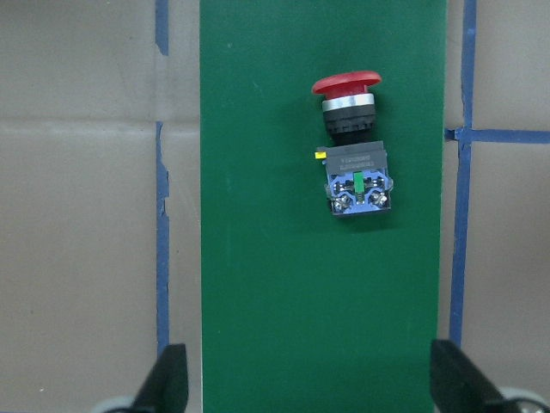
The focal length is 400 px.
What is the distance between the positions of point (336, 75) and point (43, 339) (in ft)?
1.032

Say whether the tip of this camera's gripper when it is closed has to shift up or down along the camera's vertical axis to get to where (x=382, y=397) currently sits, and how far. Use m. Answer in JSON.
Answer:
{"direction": "down", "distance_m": 0.065}

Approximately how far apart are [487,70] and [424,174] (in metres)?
0.130

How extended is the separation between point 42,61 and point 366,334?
320 mm

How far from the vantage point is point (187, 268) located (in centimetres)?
32.7

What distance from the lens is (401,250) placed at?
25.0 cm

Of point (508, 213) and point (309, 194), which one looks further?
point (508, 213)

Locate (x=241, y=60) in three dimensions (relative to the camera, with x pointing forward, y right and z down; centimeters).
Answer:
(24.5, -2.2, -8.9)

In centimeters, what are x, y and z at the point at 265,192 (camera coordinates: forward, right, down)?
(25.0, -0.7, -0.9)

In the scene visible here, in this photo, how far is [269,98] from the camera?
24.6cm

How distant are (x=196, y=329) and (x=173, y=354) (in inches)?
8.04

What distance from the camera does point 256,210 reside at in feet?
0.822

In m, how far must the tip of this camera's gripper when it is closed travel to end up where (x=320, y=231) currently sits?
0.101

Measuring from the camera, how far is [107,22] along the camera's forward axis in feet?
1.032

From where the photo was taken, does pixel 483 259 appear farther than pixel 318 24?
Yes

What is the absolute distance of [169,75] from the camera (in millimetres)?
317

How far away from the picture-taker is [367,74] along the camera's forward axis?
22.7 cm

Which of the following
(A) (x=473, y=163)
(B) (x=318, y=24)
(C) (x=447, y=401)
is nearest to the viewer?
(C) (x=447, y=401)

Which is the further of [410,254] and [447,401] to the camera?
[410,254]

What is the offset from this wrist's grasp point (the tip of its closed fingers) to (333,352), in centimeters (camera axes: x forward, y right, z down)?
(9.5, 2.5, 3.5)

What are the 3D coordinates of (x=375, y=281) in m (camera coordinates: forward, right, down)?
(0.252, 0.062, 0.047)

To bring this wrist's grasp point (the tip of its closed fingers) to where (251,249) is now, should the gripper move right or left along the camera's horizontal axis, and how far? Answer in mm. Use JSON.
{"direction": "left", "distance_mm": 28}

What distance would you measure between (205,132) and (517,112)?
24.3cm

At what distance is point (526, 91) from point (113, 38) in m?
0.326

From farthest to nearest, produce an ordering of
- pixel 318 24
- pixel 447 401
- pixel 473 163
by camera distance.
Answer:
pixel 473 163 > pixel 318 24 > pixel 447 401

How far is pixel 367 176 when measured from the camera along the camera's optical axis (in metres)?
0.233

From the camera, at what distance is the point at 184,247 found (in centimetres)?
32.6
